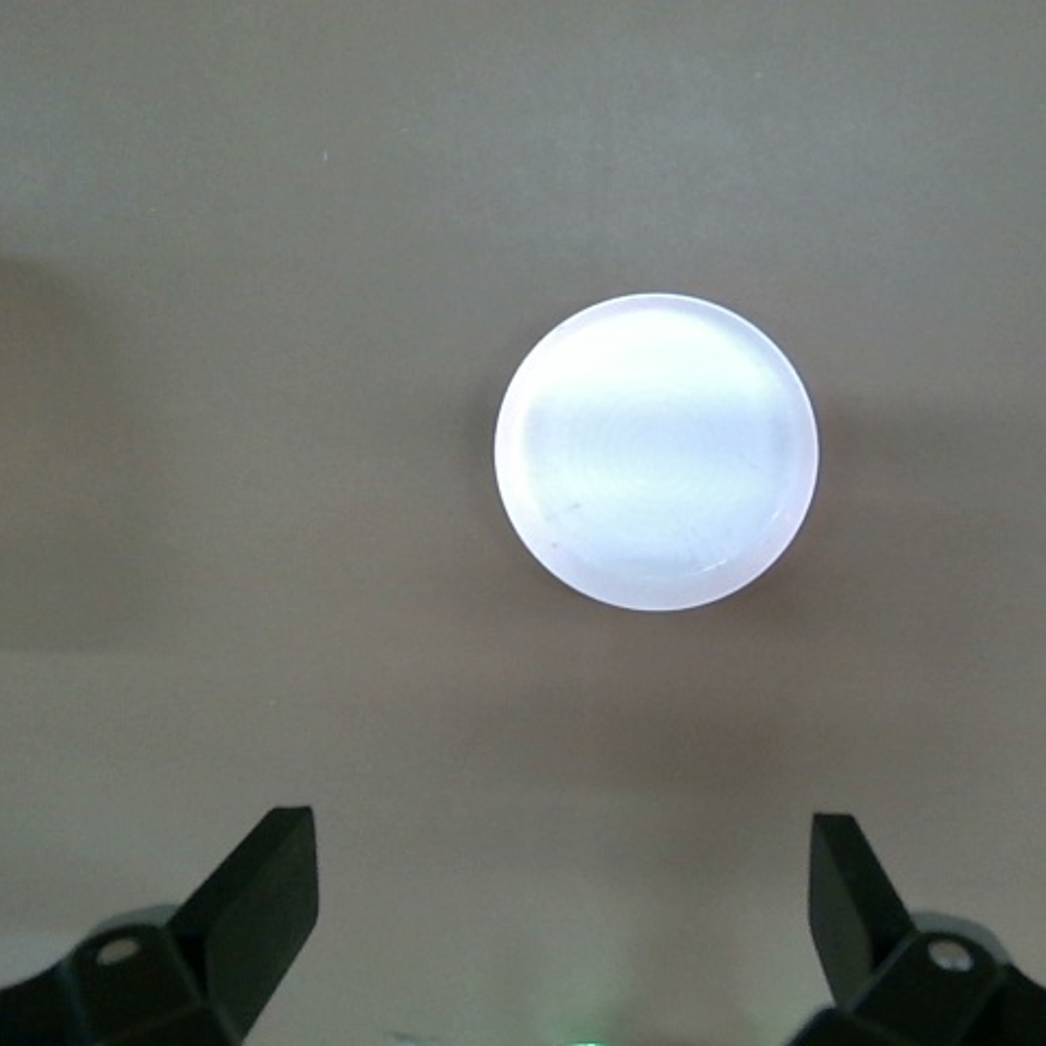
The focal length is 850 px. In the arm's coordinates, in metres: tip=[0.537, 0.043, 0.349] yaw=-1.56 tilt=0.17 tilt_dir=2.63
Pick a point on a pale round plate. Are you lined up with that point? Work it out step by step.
Pale round plate: at (657, 445)
Where the gripper would land: (652, 474)
Offset right in the image ~ 0.003 m
Offset up in the image ~ 0.018 m
Image right, in the arm's axes = (cos(yaw), sin(yaw)) = (cos(-1.56), sin(-1.56)) = (0.011, -1.000)
Image up, in the arm's axes = (-sin(yaw), cos(yaw)) = (1.000, 0.011)
Move = offset right * image right + offset up * image up = 0.003 * (0.011, -1.000) + 0.018 * (1.000, 0.011) = (0.018, -0.003) m
Target = tip + move = (0.537, 0.043) + (0.018, -0.003) = (0.555, 0.040) m
Length of the move = sqrt(0.018**2 + (-0.003)**2) = 0.018 m
Lined up (within 0.02 m)? 0.018 < 0.02, so yes
